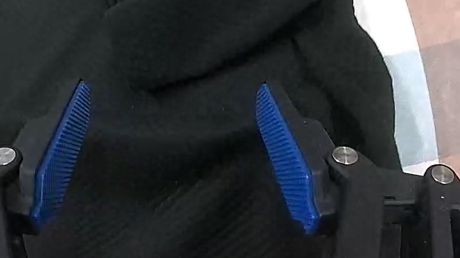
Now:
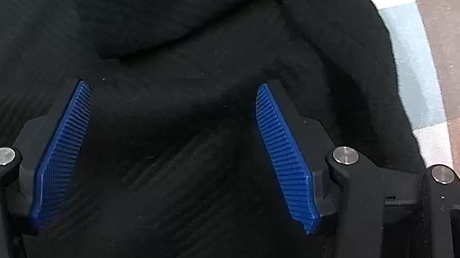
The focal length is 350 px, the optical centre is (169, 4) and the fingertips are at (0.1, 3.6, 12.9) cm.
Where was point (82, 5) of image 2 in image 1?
[115, 38]
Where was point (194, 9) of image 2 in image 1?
[217, 48]
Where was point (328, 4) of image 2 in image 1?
[339, 52]
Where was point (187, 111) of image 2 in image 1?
[206, 142]
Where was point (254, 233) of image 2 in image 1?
[261, 255]
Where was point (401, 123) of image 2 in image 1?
[394, 162]
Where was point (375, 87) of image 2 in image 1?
[374, 129]
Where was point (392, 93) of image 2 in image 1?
[389, 135]
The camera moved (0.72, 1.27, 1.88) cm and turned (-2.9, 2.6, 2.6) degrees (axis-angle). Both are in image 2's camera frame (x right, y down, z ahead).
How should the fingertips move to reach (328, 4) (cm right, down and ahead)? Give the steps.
Same point in image 1: (339, 52)
Lens distortion: too large to triangulate
Depth by eye ~ 15.6 cm
Right of the camera ~ 7.6 cm
Down from the camera ~ 0.0 cm
Offset = (right, down, depth) - fingertips = (7.6, 0.0, 15.6) - (0.1, 3.6, 12.9) = (7.5, -3.6, 2.7) cm
Between the fingers? no
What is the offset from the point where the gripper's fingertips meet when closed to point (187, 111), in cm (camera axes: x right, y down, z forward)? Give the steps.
Same point in image 1: (206, 142)
Lens distortion: too large to triangulate
Depth by eye ~ 15.9 cm
Right of the camera ~ 0.8 cm
Down from the camera ~ 5.1 cm
Offset = (right, down, depth) - fingertips = (0.8, 5.1, 15.9) - (0.1, 3.6, 12.9) = (0.7, 1.5, 3.0) cm
Between the fingers? no
